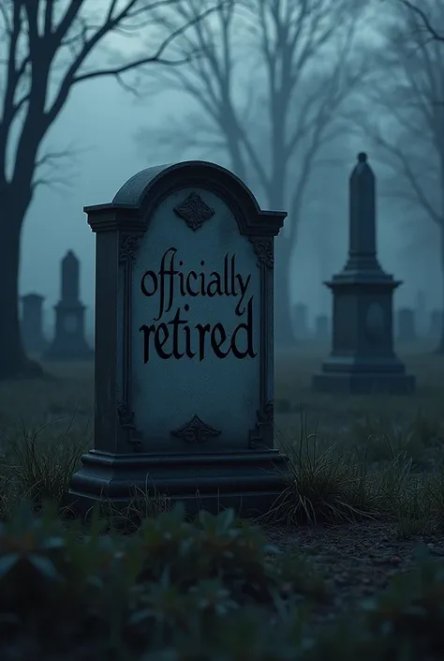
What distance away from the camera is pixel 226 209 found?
6016mm

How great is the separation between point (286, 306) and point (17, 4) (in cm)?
2524

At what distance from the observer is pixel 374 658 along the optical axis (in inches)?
113

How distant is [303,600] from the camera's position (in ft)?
12.2

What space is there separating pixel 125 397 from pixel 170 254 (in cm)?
75

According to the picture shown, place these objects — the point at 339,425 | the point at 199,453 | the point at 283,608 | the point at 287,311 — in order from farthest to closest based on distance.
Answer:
the point at 287,311 → the point at 339,425 → the point at 199,453 → the point at 283,608

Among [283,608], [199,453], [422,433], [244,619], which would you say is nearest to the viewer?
[244,619]

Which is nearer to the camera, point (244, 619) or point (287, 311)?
point (244, 619)

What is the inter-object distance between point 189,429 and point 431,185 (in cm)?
5456

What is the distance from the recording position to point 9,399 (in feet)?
44.2

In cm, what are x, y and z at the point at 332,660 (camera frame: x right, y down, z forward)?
(27, 80, 281)

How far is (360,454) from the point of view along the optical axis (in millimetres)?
7734

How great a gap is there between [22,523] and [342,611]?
1016mm

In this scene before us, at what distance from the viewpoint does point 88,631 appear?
325cm

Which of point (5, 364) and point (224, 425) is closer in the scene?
point (224, 425)

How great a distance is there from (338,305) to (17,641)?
48.1 feet

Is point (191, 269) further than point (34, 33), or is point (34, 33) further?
point (34, 33)

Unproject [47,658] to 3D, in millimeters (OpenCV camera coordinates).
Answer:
(-447, 839, 2959)

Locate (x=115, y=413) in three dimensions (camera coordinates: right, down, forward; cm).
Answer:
(-52, 41, 566)

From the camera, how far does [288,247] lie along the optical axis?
152 feet

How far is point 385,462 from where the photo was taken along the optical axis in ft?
25.8

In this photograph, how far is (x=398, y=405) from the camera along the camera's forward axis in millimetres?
13453

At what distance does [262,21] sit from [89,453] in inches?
1297
